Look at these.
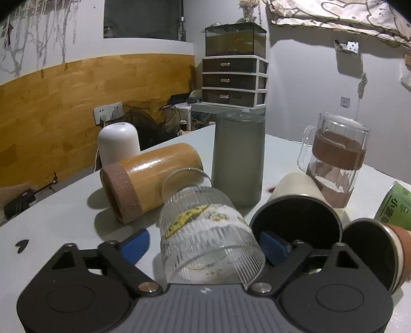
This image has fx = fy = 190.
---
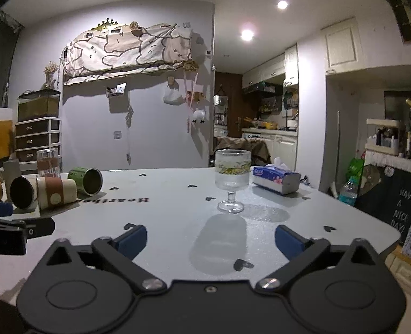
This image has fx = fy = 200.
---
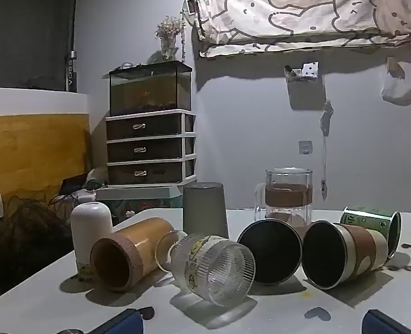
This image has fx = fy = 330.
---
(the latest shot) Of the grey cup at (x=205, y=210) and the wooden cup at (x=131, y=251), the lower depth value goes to the wooden cup.
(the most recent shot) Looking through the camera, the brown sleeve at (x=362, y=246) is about 354mm away.
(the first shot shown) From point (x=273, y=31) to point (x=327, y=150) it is 1051mm.
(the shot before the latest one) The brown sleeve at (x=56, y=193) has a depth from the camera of 357mm.
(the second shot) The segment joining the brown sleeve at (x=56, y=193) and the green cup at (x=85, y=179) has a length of 120mm.
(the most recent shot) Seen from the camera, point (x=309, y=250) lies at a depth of 400mm.
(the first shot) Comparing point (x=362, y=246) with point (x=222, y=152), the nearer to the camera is point (x=362, y=246).
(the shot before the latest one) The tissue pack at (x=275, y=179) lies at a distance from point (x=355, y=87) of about 1835mm.
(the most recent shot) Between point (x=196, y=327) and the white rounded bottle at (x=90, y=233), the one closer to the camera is point (x=196, y=327).
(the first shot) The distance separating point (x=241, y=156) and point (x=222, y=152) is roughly 24mm.
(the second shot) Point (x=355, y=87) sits 1460mm from the camera.
